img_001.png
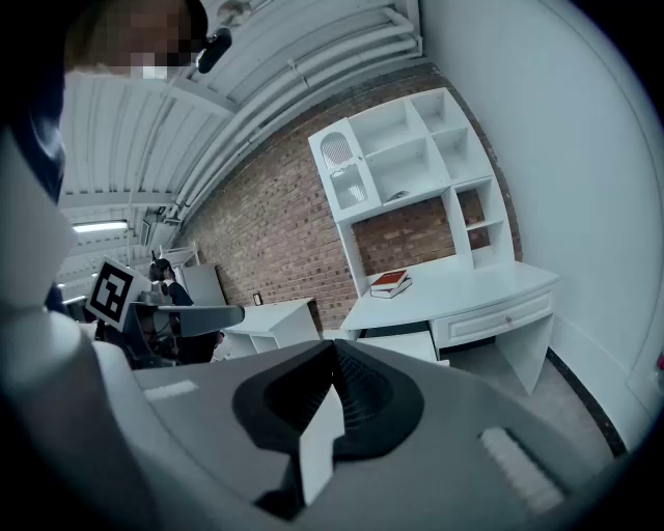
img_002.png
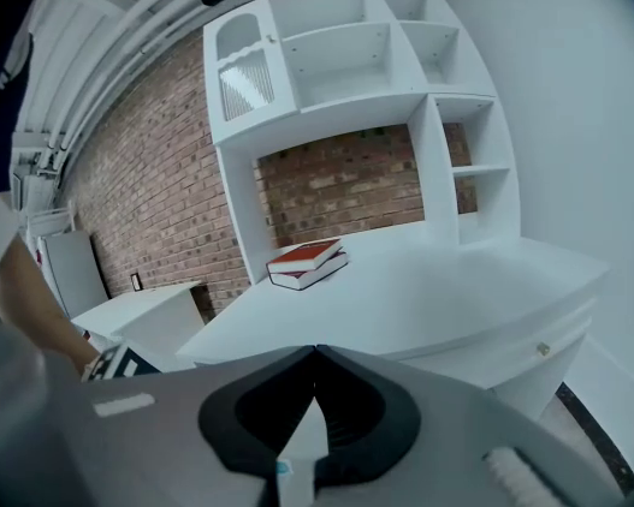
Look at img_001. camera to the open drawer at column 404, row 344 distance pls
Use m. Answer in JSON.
{"answer_m": 0.6}
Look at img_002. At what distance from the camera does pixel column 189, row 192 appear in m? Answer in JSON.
{"answer_m": 0.9}
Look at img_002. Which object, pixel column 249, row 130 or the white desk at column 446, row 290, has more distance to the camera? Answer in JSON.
{"answer": "pixel column 249, row 130"}
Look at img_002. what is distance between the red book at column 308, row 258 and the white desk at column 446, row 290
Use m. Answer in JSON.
{"answer_m": 0.3}
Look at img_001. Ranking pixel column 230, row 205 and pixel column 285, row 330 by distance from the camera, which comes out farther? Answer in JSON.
{"answer": "pixel column 230, row 205"}
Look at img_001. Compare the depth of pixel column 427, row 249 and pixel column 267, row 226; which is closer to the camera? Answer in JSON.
{"answer": "pixel column 427, row 249"}
